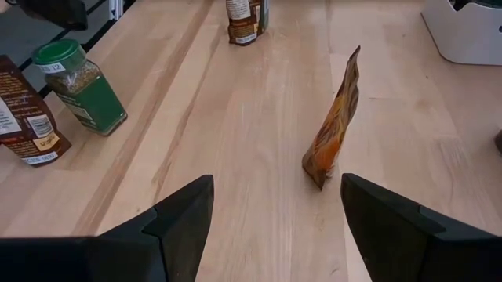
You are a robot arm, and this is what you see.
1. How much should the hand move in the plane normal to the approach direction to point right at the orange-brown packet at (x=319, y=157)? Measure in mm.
Move 50 mm to the right and 38 mm down.
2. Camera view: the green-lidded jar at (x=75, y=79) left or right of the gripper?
Should be left.
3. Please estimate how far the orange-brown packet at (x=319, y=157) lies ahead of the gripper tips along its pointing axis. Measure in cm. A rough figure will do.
11 cm or so.
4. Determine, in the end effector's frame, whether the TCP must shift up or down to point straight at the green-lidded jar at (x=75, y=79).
For pointing at the green-lidded jar at (x=75, y=79), the required vertical shift in the end effector's frame is up.
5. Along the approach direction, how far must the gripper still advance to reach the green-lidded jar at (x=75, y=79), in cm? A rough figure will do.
Still 17 cm.
